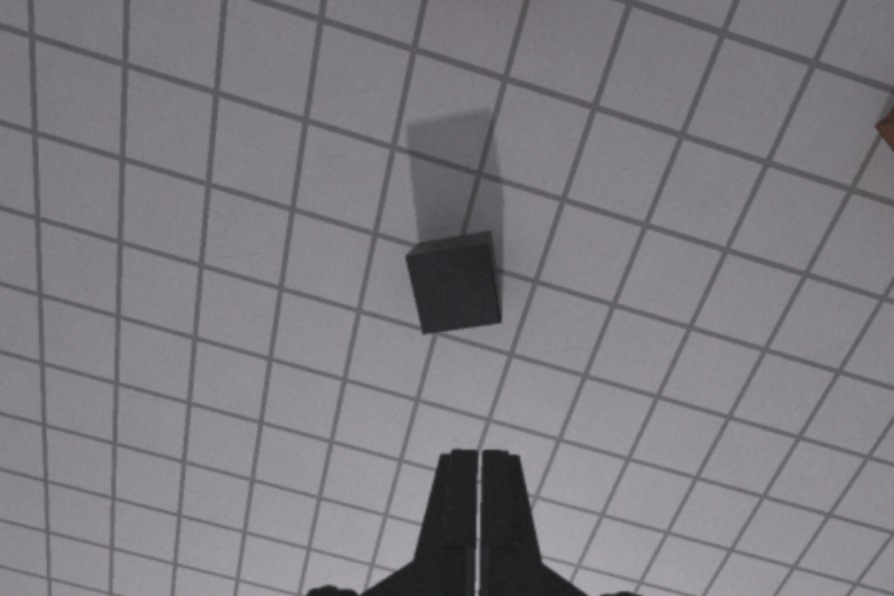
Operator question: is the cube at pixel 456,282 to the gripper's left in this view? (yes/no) Yes
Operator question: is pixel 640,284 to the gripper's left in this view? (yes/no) No
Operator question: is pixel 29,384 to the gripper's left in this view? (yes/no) Yes
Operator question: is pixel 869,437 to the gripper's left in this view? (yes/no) No
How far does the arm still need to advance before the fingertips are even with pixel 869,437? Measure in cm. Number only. 15.9
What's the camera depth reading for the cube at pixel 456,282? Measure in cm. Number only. 23.3
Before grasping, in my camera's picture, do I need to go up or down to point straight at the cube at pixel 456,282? up
